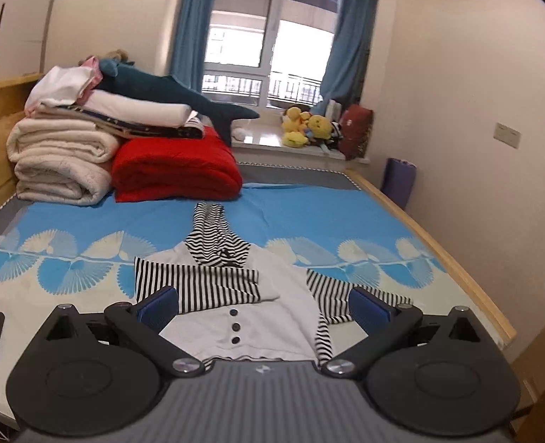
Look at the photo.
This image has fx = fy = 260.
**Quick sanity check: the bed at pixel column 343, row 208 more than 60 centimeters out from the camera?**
yes

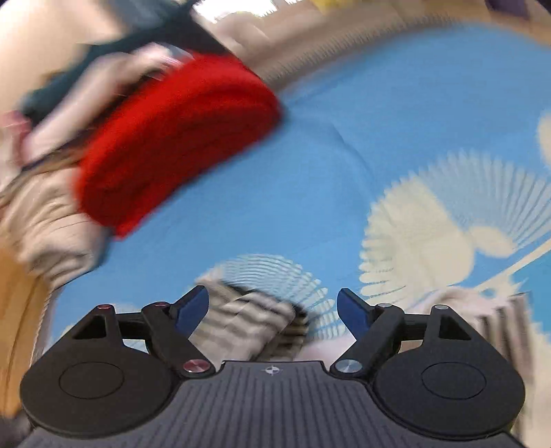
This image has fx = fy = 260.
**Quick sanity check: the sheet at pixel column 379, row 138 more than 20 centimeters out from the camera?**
yes

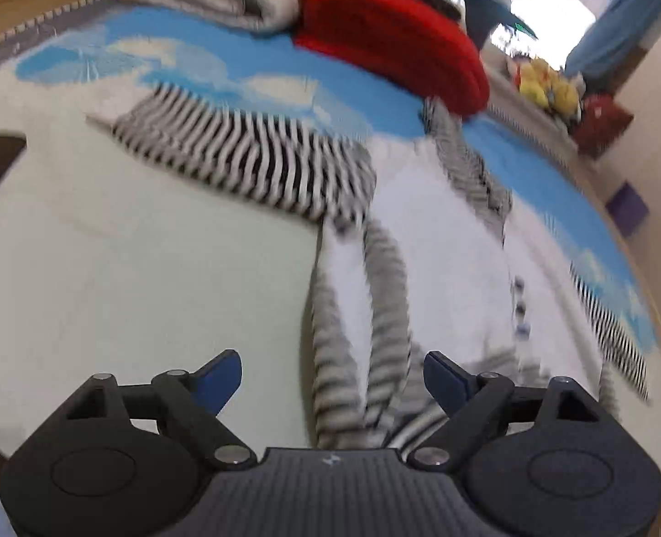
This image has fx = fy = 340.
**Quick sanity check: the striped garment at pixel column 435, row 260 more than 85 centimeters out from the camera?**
no

